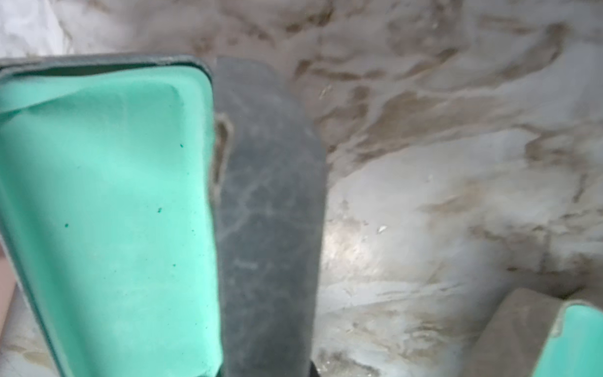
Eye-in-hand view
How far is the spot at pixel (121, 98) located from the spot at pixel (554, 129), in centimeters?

14.2 centimeters or so.

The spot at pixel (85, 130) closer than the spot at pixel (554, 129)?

yes

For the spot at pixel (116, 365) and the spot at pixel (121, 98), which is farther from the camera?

The spot at pixel (116, 365), I'd say.

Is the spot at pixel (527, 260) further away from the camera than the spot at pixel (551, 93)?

yes

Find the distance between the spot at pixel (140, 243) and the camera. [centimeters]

About 10.8 centimeters.

